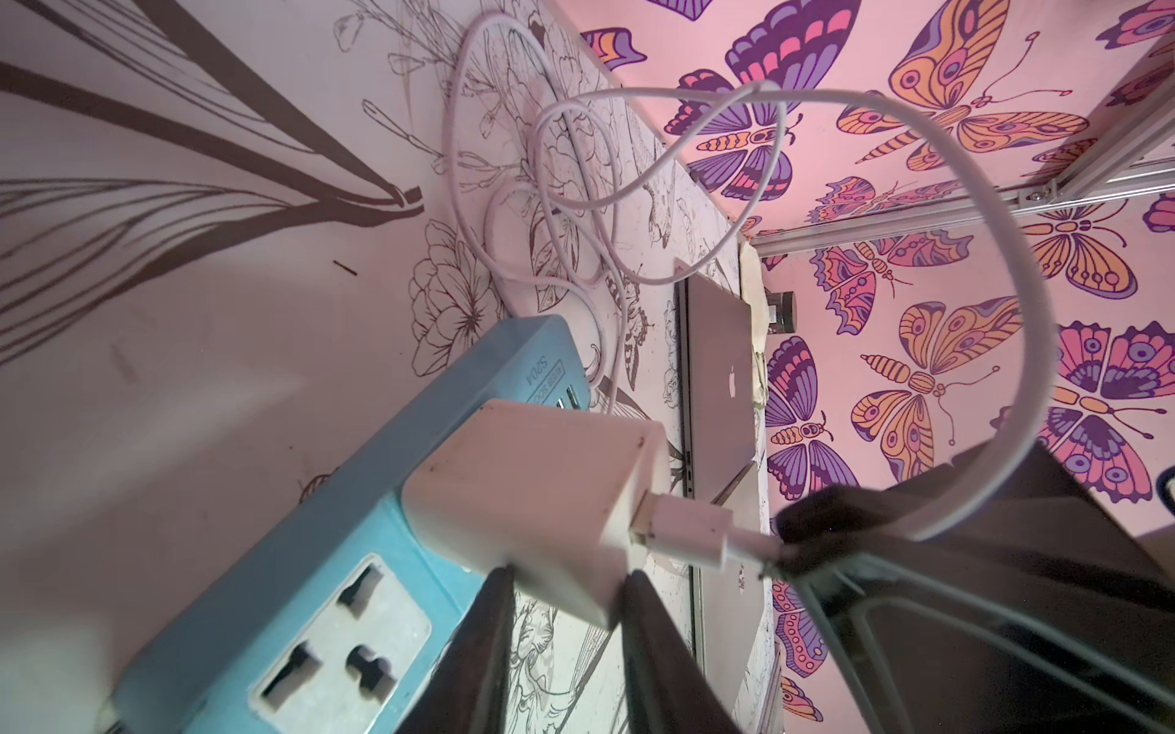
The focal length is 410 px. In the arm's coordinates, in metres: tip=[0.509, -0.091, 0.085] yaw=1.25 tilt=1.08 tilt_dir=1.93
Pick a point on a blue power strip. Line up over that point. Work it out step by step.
Blue power strip: pixel (190, 681)
Where the gripper would land: (568, 593)
Offset right in the image ≈ -0.054 m
Offset up in the image ≈ -0.009 m
Image right, in the arm's axes = (cos(yaw), sin(yaw)) = (cos(1.25), sin(1.25)) = (0.315, 0.949)
Image up, in the arm's axes = (-sin(yaw), cos(yaw)) = (-0.949, 0.315)
Move = offset right * image right + offset up * image up = -0.054 * (0.315, 0.949) + (-0.009) * (-0.949, 0.315) = (-0.008, -0.054) m
Target = tip + move = (0.509, -0.091) + (-0.008, -0.054) = (0.501, -0.145) m
Distance to move = sqrt((-0.008)^2 + (-0.054)^2) = 0.055 m
Lined up before moving (within 0.02 m)? 0.055 >= 0.02, so no
